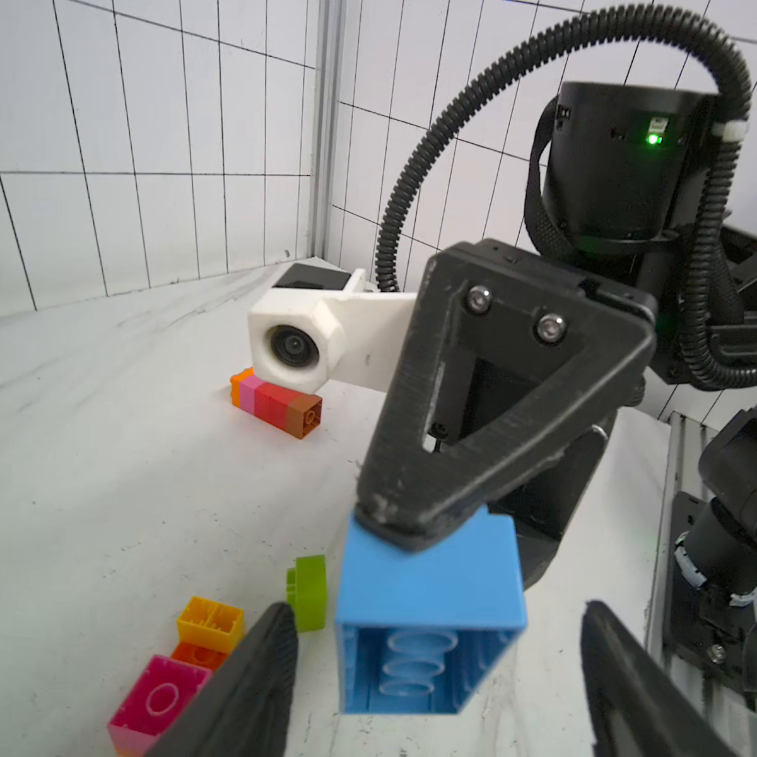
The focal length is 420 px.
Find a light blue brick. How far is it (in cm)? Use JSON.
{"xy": [409, 619], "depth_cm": 7.0}
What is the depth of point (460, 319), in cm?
11.9
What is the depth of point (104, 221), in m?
0.541
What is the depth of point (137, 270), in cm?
59.4
